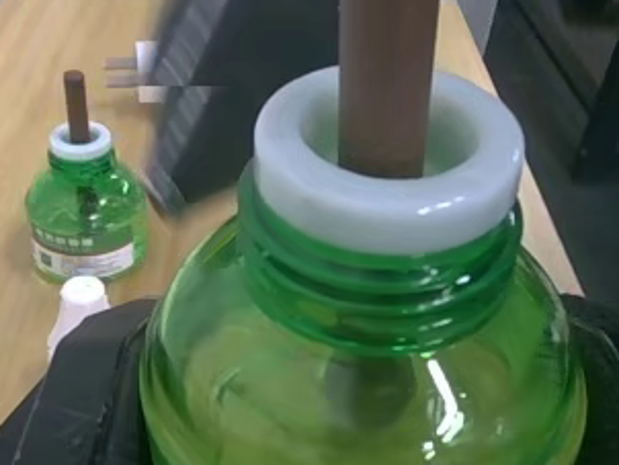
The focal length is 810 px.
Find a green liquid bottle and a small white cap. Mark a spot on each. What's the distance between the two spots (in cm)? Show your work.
Green liquid bottle: at (365, 400), depth ~ 6.6 cm
Small white cap: at (101, 140), depth ~ 28.7 cm
Difference in the image plane ~ 8.8 cm
Depth difference = 28.7 - 6.6 = 22.1 cm
Distance = sqrt(difference in the image plane**2 + depth difference**2) = sqrt(8.8**2 + 22.1**2) = 23.8 cm
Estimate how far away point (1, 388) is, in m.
0.256
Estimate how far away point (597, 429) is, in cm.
7.2
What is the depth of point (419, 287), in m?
0.063
